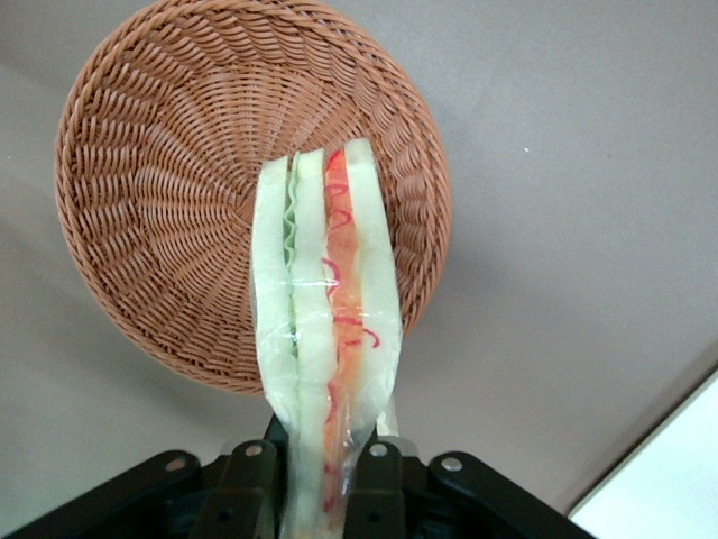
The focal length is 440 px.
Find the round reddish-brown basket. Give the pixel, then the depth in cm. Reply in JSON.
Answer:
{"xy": [169, 202], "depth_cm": 35.8}

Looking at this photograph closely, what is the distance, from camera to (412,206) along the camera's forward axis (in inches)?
12.62

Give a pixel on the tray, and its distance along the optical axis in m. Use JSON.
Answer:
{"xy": [666, 483], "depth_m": 0.403}

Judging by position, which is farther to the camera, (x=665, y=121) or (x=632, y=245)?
(x=632, y=245)

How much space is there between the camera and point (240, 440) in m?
0.441

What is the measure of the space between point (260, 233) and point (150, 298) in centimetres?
25.7

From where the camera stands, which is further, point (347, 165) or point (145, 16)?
point (145, 16)

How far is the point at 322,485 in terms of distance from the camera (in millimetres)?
117

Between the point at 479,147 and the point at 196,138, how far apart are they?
0.219m

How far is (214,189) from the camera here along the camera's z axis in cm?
34.8

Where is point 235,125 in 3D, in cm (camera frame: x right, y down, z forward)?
(-9.8, -11.5, 33.3)

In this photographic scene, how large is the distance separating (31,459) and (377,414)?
53.0 centimetres

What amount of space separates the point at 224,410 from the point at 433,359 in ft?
0.699

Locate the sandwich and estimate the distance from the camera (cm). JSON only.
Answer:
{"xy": [324, 302], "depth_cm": 13.8}

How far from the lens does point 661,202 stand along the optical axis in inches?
13.14

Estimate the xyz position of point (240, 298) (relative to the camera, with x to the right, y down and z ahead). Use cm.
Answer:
(-10.5, 2.0, 37.8)

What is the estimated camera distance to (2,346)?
433mm

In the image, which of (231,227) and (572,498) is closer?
(231,227)

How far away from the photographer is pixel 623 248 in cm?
34.7

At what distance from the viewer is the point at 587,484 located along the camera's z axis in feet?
1.369
